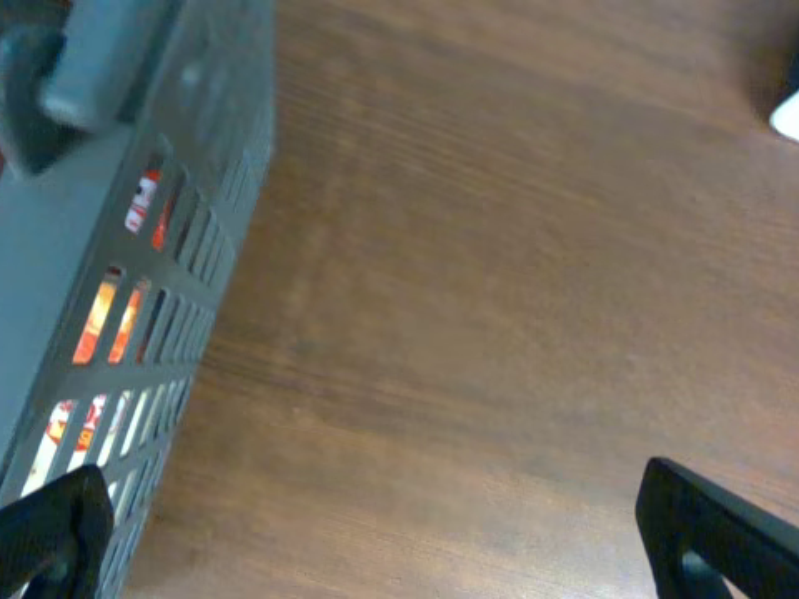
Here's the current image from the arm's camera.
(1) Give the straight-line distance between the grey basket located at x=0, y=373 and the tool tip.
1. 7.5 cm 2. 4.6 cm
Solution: 1
